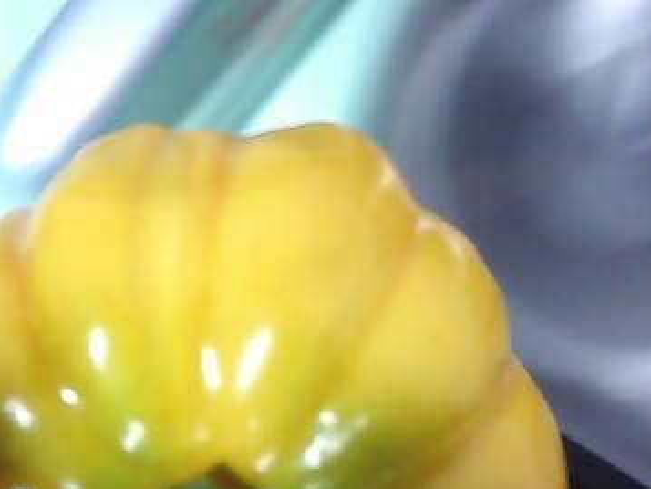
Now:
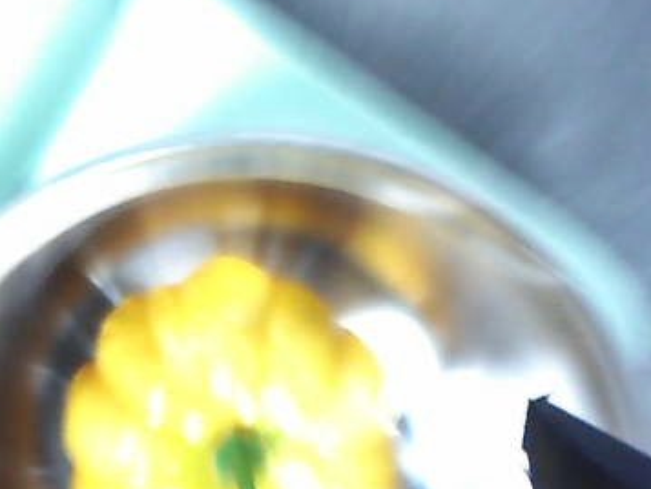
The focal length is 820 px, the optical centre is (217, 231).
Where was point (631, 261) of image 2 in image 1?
out of view
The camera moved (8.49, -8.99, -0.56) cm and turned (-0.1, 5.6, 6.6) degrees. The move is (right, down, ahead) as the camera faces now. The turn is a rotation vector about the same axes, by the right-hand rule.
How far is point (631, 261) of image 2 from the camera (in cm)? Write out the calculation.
In image 1: out of view, so can't triangulate
Depth by eye ≈ 27.9 cm
